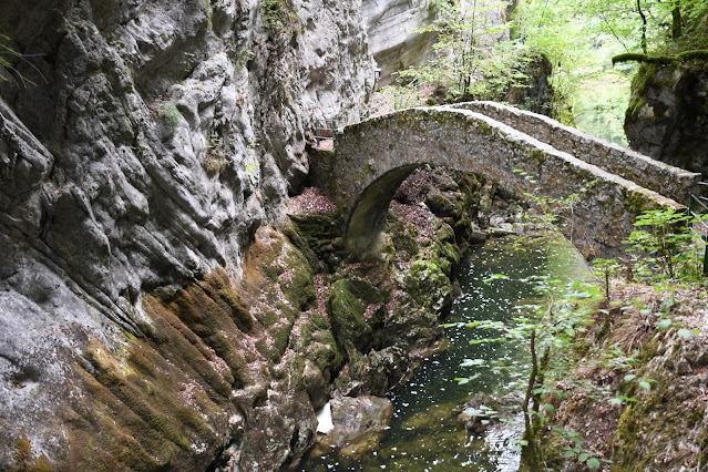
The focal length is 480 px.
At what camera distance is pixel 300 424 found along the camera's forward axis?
891 centimetres

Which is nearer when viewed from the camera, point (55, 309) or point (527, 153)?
point (55, 309)

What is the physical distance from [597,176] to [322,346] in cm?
643

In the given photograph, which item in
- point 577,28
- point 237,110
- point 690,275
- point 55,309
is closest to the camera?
point 690,275

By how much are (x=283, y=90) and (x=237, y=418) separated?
825cm

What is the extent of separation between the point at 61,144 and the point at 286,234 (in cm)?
644

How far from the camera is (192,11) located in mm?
9062

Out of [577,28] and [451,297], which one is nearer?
[451,297]

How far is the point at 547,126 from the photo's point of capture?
10.1 m

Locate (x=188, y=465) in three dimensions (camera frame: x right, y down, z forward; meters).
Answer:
(-2.48, 3.46, 7.21)

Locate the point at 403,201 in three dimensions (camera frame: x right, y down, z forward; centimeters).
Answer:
(170, -119, 1631)

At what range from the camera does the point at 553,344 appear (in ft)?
12.7

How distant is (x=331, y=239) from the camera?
44.8 ft

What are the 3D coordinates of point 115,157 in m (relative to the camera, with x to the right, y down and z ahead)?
(-3.61, -1.18, 7.27)

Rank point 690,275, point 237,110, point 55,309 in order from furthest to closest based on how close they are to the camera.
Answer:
point 237,110, point 55,309, point 690,275

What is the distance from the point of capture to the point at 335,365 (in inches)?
418

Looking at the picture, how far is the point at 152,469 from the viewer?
663 centimetres

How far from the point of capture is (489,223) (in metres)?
21.2

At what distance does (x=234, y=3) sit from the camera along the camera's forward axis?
33.8 ft

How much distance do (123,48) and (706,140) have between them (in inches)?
460

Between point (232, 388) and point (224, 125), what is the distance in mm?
5232

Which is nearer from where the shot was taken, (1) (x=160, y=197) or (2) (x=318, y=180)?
(1) (x=160, y=197)

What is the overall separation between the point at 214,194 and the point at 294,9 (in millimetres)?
7474
